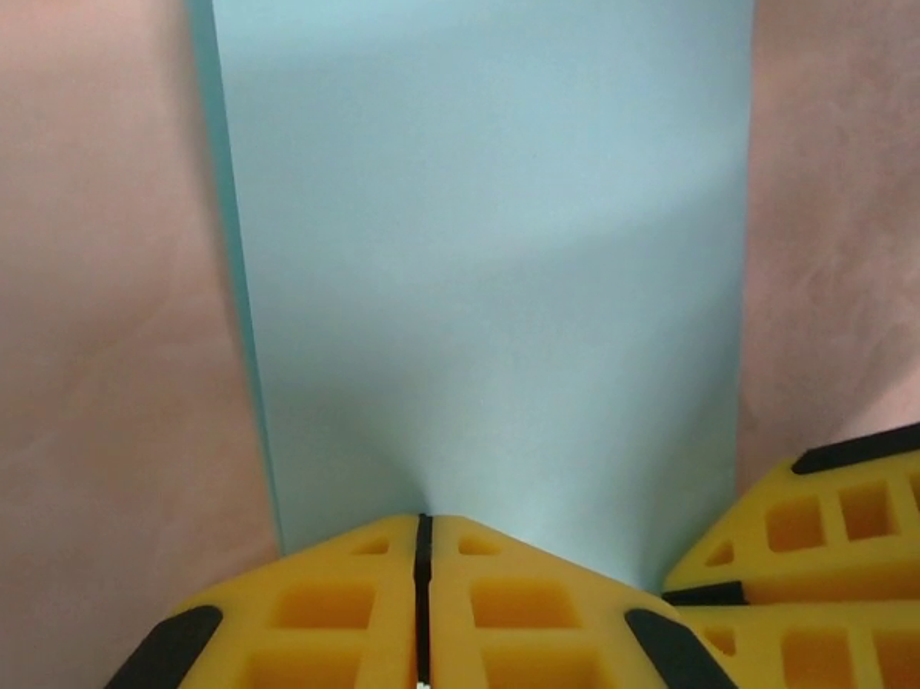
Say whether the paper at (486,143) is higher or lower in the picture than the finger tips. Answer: The paper at (486,143) is higher in the picture.
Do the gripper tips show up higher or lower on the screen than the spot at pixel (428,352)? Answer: In the camera image, the gripper tips appear lower than the spot at pixel (428,352).
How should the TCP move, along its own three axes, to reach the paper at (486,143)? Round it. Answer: 1cm to the right, 6cm up and 3cm forward from the fingertips.
